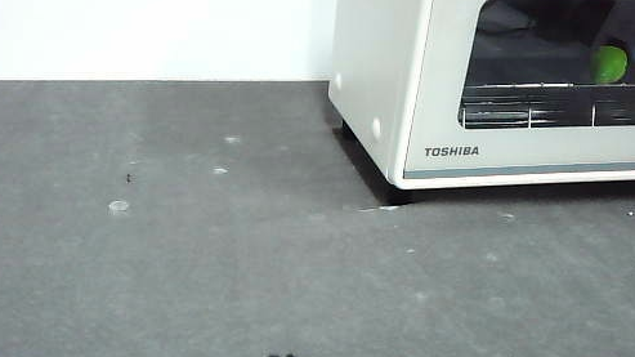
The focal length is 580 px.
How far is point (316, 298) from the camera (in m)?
0.35
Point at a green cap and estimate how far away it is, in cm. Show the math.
Pixel: (609, 65)
Opposite edges: (610, 45), (610, 83)
Size in pixels = 83 − 45 = 38 px
Actual size ≈ 2.5 cm
Distance from the camera = focal length × actual size ÷ size in pixels = 580 × 2.5 ÷ 38 = 38.2 cm
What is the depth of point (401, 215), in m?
0.44
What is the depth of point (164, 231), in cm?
40.3
